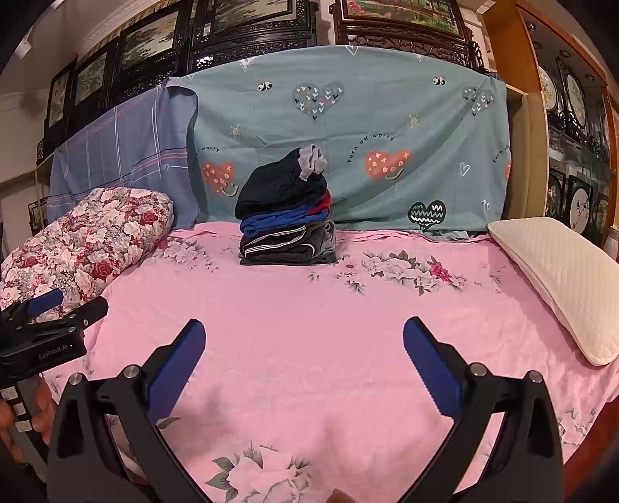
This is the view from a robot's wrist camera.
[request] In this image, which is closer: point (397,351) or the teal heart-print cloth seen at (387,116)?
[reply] Point (397,351)
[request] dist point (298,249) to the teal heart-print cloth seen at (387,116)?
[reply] 52.0 centimetres
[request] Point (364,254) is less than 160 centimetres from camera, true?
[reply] Yes
